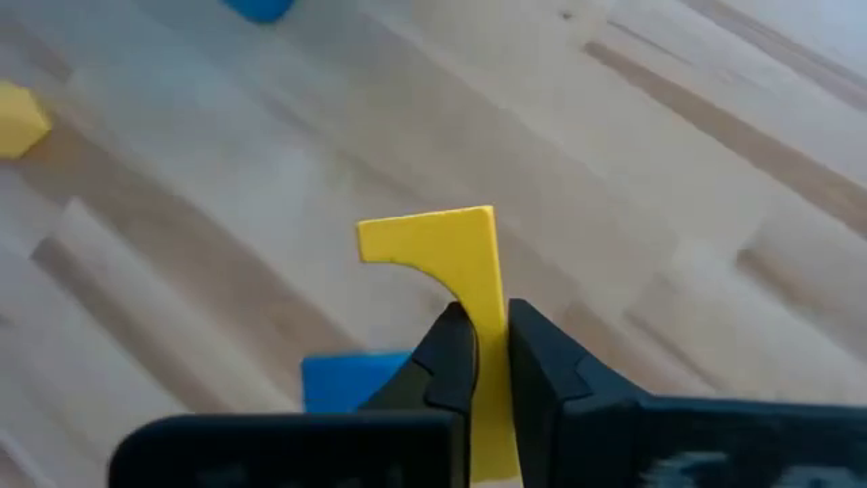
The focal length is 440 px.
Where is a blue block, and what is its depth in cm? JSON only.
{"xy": [344, 378], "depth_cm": 20.7}
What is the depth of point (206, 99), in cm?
23.7
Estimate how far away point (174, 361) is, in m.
0.231
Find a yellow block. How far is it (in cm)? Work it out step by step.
Pixel: (25, 124)
Edges: (25, 88), (25, 151)
Apparent span = 151 - 88 = 63 px
Actual span ≈ 3.5 cm
Depth = focal length * actual span / apparent span = 440 * 3.5 / 63 = 24.4 cm
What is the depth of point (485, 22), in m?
0.217
